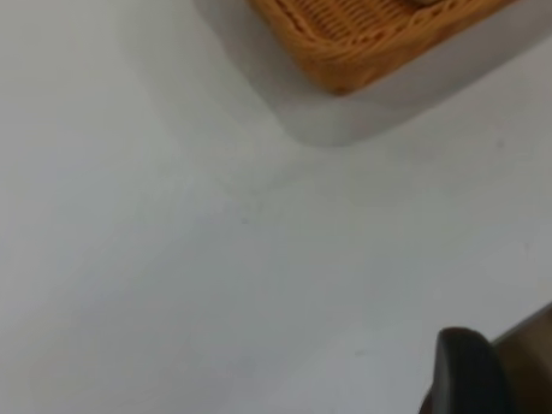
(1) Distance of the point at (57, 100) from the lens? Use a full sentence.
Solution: The depth of the point at (57, 100) is 53.9 centimeters.
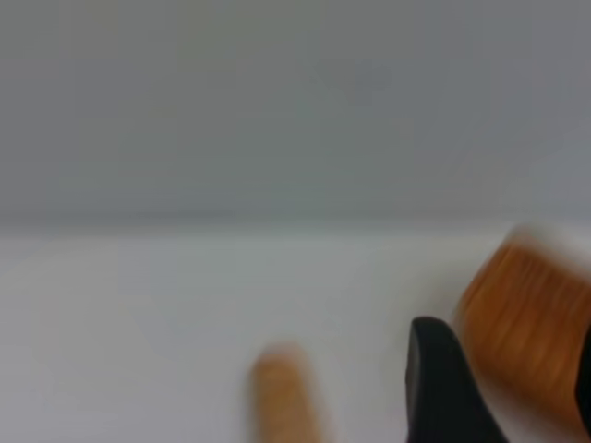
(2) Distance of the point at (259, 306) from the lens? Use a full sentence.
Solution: The depth of the point at (259, 306) is 55.6 centimeters.
